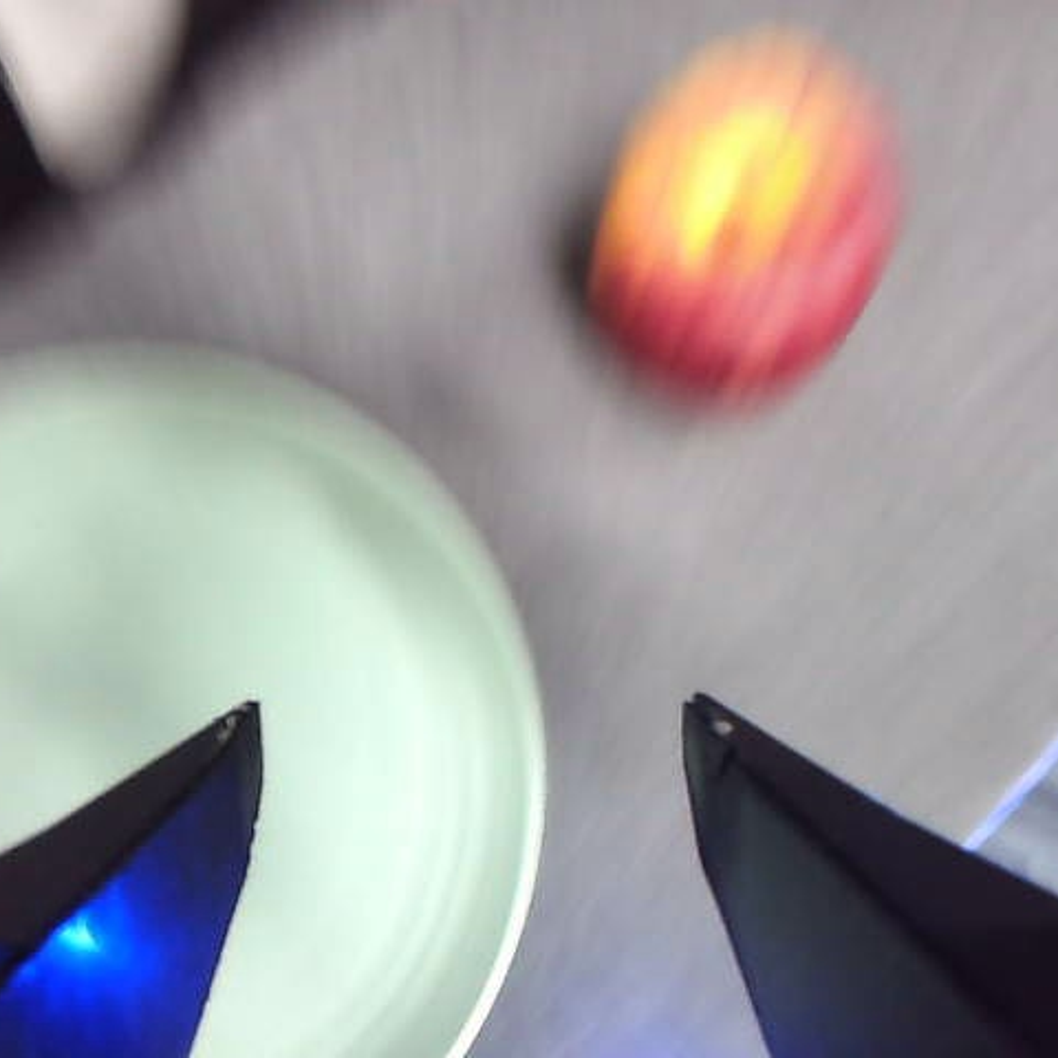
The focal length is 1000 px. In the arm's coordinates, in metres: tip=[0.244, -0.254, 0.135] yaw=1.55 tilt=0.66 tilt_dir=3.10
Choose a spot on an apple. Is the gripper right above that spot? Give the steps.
Apple: pixel (746, 210)
Where the gripper would land: (471, 783)
Offset right in the image: about 0.062 m
Offset up in the image: about 0.120 m
Image right, in the arm's axes = (cos(yaw), sin(yaw)) = (cos(1.55), sin(1.55)) = (0.021, 1.000)
Image up, in the arm's axes = (-sin(yaw), cos(yaw)) = (-1.000, 0.021)
Move = offset right * image right + offset up * image up = 0.062 * (0.021, 1.000) + 0.120 * (-1.000, 0.021) = (-0.119, 0.065) m
Target = tip + move = (0.244, -0.254) + (-0.119, 0.065) = (0.125, -0.189) m
Distance to move = sqrt((-0.119)^2 + 0.065^2) = 0.136 m
Lined up (within 0.02 m)? 0.136 >= 0.02, so no
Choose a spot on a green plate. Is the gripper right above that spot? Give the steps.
Green plate: pixel (131, 664)
Where the gripper would land: (471, 783)
Offset right in the image: about -0.088 m
Offset up in the image: about 0.031 m
Image right, in the arm's axes = (cos(yaw), sin(yaw)) = (cos(1.55), sin(1.55)) = (0.021, 1.000)
Image up, in the arm's axes = (-sin(yaw), cos(yaw)) = (-1.000, 0.021)
Move = offset right * image right + offset up * image up = -0.088 * (0.021, 1.000) + 0.031 * (-1.000, 0.021) = (-0.033, -0.087) m
Target = tip + move = (0.244, -0.254) + (-0.033, -0.087) = (0.211, -0.341) m
Distance to move = sqrt((-0.033)^2 + (-0.087)^2) = 0.093 m
Lined up (within 0.02 m)? 0.093 >= 0.02, so no
